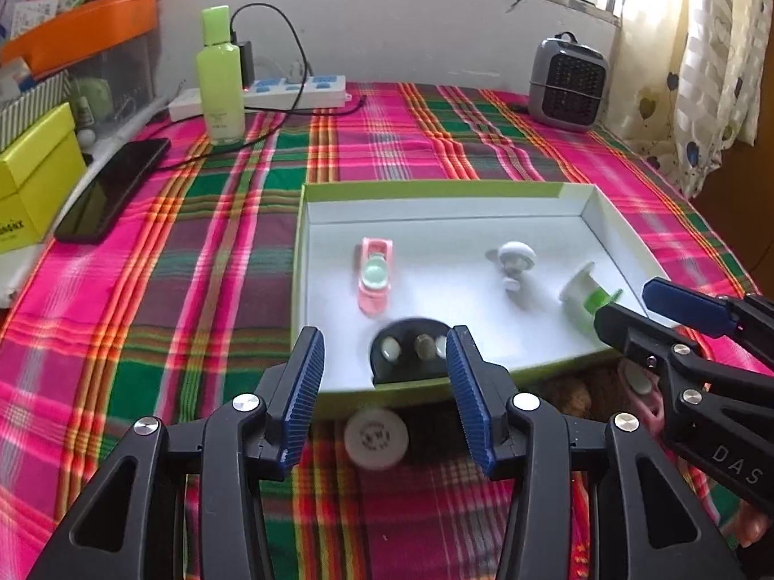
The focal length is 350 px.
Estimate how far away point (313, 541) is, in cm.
10.6
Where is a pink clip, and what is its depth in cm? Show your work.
Location: (376, 251)
Edge pixels: (372, 315), (377, 238)
Span in pixels = sqrt((377 - 372)^2 + (315 - 238)^2) = 77 px
Real span ≈ 4.6 cm
Distance = focal length * real span / span in pixels = 350 * 4.6 / 77 = 20.9 cm
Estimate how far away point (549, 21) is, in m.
0.533
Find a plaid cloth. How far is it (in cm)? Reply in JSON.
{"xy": [166, 320], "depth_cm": 18.2}
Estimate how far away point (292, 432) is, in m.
0.073
